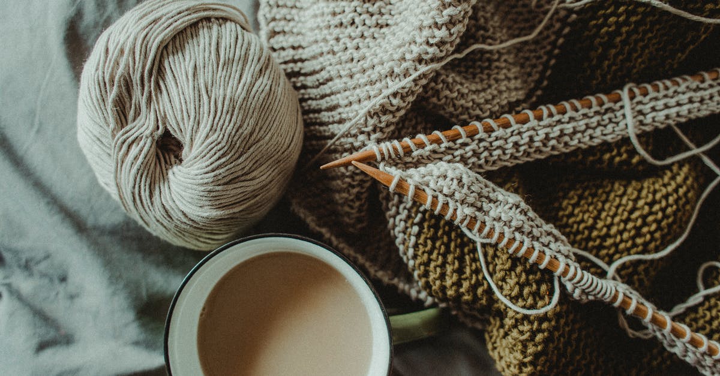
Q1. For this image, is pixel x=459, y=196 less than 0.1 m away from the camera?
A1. No.

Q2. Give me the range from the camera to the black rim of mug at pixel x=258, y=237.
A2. Somewhere near 21.9 cm.

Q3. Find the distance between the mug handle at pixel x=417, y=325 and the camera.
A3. Its depth is about 25.9 cm.

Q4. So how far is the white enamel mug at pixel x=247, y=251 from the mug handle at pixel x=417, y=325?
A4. Roughly 8.3 cm.

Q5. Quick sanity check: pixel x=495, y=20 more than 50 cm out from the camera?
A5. No.

